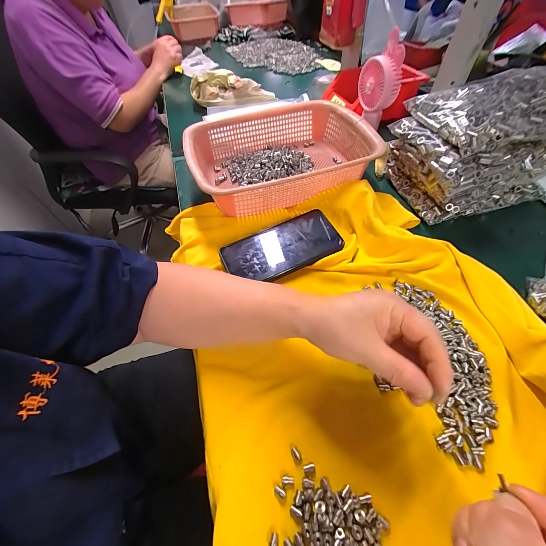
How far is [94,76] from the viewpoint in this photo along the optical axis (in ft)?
2.20

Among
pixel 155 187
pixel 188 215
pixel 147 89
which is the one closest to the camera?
pixel 188 215

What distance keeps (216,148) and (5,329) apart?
43.5 cm

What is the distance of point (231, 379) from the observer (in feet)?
0.88

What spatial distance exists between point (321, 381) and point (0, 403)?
240 millimetres

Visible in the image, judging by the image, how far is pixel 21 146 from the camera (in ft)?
2.89

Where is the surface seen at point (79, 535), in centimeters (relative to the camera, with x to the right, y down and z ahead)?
(-13.5, 18.2, 17.5)

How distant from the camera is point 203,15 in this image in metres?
0.97

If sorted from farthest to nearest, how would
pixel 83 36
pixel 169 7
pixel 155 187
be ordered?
pixel 169 7, pixel 155 187, pixel 83 36

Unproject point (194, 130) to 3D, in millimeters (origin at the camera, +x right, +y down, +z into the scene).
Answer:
(-134, -242, 428)

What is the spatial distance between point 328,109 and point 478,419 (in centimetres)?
50.5

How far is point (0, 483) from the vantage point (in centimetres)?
14.0

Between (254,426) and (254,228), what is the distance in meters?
0.25

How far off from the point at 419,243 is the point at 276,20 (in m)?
1.34

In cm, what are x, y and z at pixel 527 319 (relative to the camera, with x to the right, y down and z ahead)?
(27.4, 5.0, 27.1)

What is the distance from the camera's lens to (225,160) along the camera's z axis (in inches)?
19.22

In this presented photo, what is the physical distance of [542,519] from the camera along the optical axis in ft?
0.40

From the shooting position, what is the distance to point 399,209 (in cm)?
40.7

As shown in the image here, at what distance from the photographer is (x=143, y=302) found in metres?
0.26

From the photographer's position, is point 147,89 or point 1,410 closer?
point 1,410

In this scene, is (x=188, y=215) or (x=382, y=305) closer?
(x=382, y=305)

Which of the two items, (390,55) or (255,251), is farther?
(390,55)

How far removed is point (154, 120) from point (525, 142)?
1.07 meters
